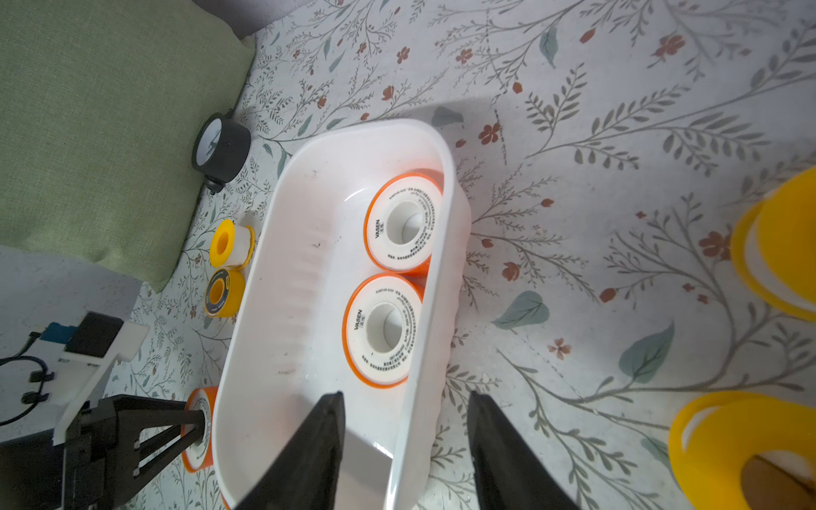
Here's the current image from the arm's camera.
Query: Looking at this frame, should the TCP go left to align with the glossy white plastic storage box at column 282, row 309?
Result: yes
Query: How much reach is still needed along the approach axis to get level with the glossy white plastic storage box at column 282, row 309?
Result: 13.5 centimeters
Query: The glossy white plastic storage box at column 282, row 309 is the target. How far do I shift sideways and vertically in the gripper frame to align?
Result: left: 10.6 centimeters / down: 6.5 centimeters
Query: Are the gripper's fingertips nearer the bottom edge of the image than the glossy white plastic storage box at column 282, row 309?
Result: yes
